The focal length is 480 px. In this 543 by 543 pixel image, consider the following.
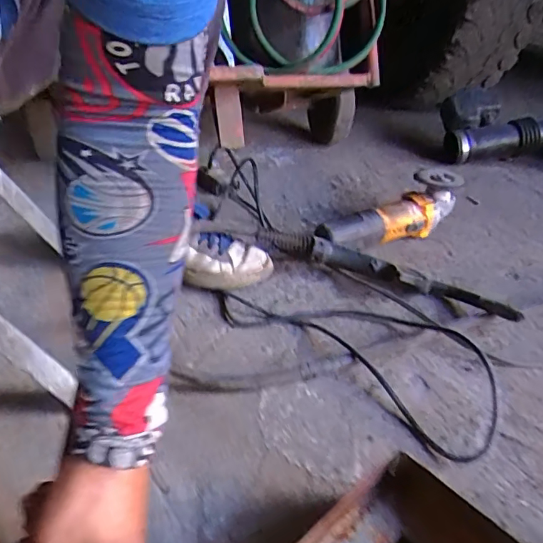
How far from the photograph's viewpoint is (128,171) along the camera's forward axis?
0.964 ft

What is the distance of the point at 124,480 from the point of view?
0.303 metres

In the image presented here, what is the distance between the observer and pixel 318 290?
0.709 m

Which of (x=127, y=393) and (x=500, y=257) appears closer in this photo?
(x=127, y=393)

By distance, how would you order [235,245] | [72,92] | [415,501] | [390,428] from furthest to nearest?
[235,245], [390,428], [415,501], [72,92]

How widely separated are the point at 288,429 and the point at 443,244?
20.44 inches

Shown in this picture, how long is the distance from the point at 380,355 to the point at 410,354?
0.038 metres

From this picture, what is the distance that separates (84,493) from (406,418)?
347 mm

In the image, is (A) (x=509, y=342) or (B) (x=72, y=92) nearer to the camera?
(B) (x=72, y=92)

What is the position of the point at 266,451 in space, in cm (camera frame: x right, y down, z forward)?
(-0.5, 17.8, 47.9)

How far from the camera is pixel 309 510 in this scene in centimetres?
43.3

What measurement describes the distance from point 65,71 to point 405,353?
48.3 cm

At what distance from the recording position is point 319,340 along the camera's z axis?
24.35 inches

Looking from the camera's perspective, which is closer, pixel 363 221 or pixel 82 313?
pixel 82 313

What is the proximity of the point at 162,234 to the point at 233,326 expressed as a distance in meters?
0.338

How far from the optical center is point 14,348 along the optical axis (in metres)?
0.440

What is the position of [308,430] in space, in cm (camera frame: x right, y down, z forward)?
(3.8, 16.5, 50.2)

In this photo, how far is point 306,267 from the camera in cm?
75.4

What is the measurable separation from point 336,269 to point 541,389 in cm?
31.4

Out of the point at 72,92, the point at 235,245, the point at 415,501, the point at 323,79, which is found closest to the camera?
the point at 72,92

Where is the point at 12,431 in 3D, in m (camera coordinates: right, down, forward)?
(-0.254, 0.157, 0.477)

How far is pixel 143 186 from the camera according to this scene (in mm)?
296

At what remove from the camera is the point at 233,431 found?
0.496 m
